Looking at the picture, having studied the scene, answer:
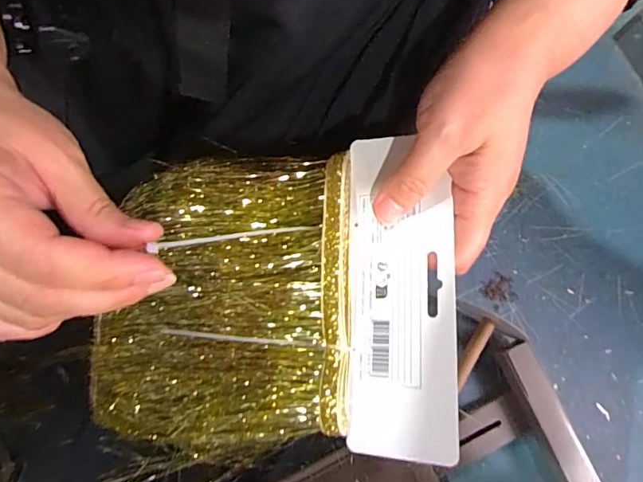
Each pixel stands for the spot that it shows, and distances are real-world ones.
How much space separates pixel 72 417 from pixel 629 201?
109.3cm

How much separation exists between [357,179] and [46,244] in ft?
0.527

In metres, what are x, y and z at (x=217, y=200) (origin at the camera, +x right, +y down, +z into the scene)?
(-0.062, -0.025, 0.285)

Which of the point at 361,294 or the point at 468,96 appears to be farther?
the point at 361,294

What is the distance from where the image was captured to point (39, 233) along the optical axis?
0.162 meters

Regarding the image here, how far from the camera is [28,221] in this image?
0.162 m

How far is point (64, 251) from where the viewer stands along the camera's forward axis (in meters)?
0.164

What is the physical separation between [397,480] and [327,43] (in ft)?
2.339

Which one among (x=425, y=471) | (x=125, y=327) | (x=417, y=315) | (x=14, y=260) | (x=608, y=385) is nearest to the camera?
(x=14, y=260)

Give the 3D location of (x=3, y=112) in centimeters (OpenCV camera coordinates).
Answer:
(-12.8, -5.2, 18.7)

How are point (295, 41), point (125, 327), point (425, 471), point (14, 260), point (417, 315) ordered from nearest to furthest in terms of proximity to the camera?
point (14, 260) < point (417, 315) < point (295, 41) < point (125, 327) < point (425, 471)

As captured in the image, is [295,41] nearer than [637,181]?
Yes

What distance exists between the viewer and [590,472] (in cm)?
79.0

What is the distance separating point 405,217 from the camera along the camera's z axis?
0.256 metres

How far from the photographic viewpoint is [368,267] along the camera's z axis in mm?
259

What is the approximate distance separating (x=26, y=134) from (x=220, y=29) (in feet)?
0.431

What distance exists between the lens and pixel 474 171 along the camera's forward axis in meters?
0.232

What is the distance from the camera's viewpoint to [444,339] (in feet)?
0.768

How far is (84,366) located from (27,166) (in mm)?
768

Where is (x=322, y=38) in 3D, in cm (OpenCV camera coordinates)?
(0.0, -12.0, 28.1)

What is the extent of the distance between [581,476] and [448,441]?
0.733 m

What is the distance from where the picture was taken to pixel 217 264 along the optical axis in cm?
27.4

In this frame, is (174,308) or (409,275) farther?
(174,308)
